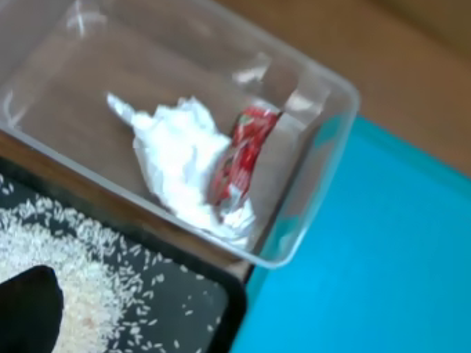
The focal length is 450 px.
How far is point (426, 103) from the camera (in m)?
0.568
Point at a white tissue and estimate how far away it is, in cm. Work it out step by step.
Pixel: (180, 144)
Endpoints: (147, 182), (228, 143)
Size in the image = √((228 − 147)² + (182 − 143)²) = 90 px
True size ≈ 8.7 cm
Depth = focal length × true size ÷ size in the image = 450 × 8.7 ÷ 90 = 43.5 cm
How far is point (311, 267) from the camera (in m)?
0.457
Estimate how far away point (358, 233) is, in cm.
48.3
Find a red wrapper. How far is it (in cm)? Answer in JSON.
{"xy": [256, 122], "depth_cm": 46.9}
